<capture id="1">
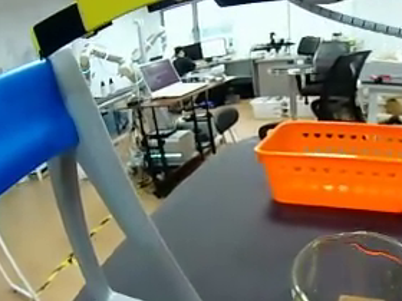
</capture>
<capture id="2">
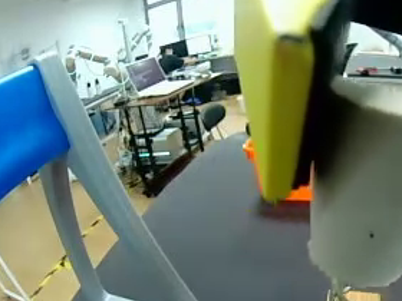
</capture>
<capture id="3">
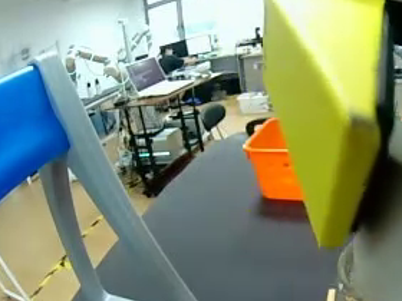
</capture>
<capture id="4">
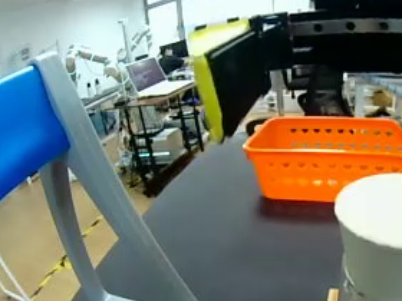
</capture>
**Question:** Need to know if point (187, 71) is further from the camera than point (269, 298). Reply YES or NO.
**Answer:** YES.

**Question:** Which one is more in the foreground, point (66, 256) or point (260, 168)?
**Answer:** Point (260, 168) is closest.

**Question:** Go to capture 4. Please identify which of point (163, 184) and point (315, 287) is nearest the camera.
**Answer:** Should be point (315, 287).

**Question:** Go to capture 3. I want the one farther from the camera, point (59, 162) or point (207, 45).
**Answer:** Point (207, 45) is further.

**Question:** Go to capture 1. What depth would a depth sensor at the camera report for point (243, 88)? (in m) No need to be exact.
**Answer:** 5.2 metres or so.

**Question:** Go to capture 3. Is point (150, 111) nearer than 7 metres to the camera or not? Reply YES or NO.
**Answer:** YES.

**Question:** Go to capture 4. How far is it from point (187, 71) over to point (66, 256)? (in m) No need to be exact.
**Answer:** Approximately 1.6 metres.

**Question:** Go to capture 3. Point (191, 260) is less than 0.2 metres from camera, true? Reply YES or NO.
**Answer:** NO.

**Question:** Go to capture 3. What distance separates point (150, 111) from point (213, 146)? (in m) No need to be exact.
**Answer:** Estimated: 2.3 metres.

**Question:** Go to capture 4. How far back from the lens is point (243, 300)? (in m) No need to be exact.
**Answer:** I'd say 0.3 metres.

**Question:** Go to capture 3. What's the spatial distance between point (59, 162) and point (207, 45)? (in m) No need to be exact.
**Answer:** Roughly 5.6 metres.

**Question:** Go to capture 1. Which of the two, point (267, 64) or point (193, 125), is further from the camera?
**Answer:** My answer is point (267, 64).

